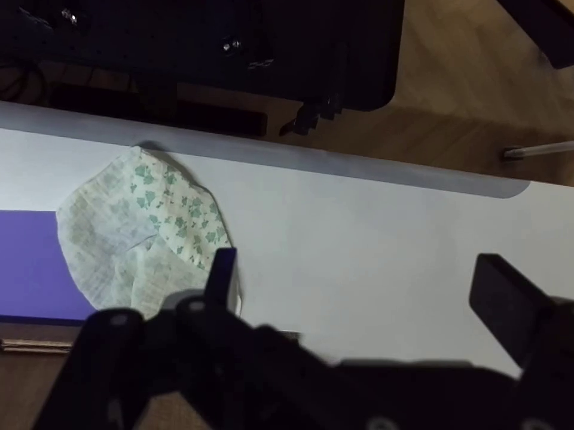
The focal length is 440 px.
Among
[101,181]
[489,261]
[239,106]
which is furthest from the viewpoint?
[239,106]

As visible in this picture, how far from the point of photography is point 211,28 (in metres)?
0.550

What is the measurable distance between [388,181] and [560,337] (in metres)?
0.567

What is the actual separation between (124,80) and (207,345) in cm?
123.6

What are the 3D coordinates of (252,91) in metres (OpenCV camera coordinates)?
(-0.048, -0.167, 0.593)

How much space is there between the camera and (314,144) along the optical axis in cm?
134.0

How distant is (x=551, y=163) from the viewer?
60.51 inches

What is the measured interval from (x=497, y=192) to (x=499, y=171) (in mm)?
885

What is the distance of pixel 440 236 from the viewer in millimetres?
681

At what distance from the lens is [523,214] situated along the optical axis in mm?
715

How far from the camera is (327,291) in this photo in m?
0.642

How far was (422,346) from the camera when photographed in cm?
68.4

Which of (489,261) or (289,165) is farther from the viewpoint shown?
(289,165)

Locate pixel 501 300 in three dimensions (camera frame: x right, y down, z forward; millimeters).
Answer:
(69, 27, 142)

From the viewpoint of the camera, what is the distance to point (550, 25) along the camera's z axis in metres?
0.484

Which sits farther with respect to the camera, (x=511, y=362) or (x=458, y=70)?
(x=458, y=70)

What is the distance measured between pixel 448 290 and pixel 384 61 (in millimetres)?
359

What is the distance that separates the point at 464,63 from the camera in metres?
1.439

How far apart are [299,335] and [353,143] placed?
85.5cm

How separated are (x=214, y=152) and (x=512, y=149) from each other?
3.951ft

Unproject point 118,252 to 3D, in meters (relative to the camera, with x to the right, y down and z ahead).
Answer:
(-0.218, 0.048, 0.561)

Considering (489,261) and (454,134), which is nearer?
(489,261)

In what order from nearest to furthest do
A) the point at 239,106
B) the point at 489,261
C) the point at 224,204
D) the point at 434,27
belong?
the point at 489,261 → the point at 224,204 → the point at 239,106 → the point at 434,27
